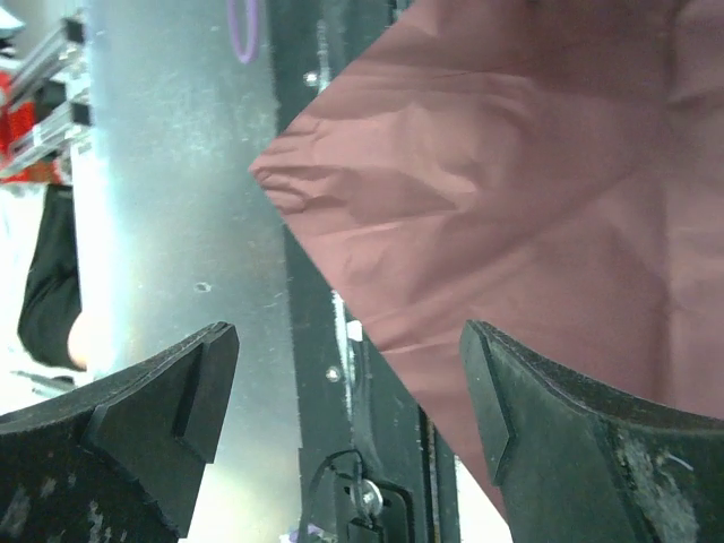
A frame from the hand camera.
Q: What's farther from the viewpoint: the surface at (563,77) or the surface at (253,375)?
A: The farther one is the surface at (253,375).
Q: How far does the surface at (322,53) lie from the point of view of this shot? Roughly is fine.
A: Estimated at 14 inches.
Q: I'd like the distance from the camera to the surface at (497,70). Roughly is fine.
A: I'd estimate 10 inches.
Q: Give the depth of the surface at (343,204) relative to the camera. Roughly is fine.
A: About 10 inches.
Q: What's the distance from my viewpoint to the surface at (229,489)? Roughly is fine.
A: It's about 18 inches away.
